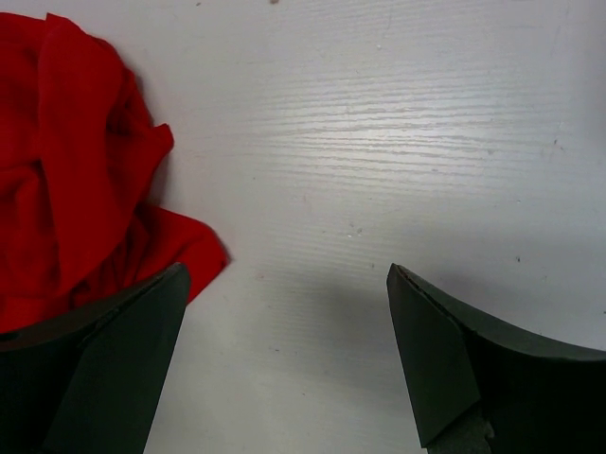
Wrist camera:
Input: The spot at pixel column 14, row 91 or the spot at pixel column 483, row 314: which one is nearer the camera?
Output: The spot at pixel column 483, row 314, it seems.
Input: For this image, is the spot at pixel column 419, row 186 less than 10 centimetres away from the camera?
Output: no
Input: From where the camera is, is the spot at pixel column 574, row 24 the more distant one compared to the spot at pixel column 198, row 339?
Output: no
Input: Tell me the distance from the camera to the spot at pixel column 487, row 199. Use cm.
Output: The depth is 20.9 centimetres.
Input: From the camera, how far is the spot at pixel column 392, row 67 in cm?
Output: Approximately 21.7 centimetres.
